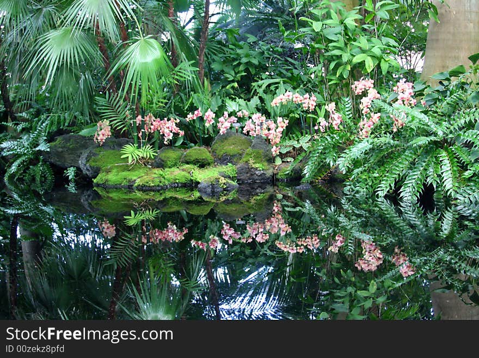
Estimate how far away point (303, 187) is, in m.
7.62
